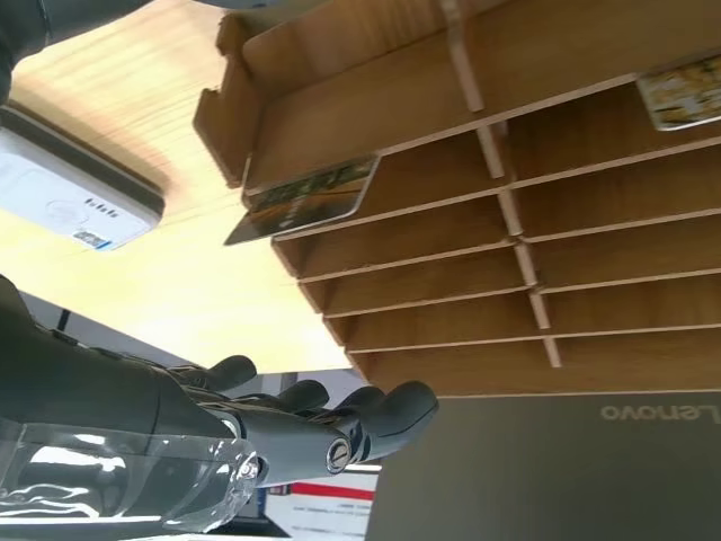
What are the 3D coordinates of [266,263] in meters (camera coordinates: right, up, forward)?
(-0.086, 0.007, 0.436)

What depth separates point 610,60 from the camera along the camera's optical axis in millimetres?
150

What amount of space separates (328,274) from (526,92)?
0.361 ft

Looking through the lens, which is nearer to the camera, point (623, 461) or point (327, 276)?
point (327, 276)

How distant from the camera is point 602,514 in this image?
28.4 centimetres

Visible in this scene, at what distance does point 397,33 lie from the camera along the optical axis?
196 mm

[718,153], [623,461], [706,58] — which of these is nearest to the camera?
[706,58]

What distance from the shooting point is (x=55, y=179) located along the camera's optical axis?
0.951 ft

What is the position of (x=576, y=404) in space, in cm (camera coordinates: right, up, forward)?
(14.4, -9.0, 33.8)

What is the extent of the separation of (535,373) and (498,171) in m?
0.109

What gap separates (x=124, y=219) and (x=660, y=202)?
1.009ft

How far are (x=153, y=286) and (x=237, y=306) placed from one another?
9.0 cm

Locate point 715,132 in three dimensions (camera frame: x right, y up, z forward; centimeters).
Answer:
(10.4, 4.0, 15.2)

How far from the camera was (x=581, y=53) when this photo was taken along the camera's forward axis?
0.512ft

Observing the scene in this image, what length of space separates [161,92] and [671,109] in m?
0.242

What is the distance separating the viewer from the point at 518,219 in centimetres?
18.8

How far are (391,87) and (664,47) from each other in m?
0.087

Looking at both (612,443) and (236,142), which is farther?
(612,443)

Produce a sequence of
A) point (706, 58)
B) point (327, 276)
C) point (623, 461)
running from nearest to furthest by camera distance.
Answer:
point (706, 58), point (327, 276), point (623, 461)

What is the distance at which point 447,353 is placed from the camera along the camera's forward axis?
260mm

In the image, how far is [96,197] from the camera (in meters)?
0.306

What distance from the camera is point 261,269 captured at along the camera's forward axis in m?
0.449

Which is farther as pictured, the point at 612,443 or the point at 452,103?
the point at 612,443
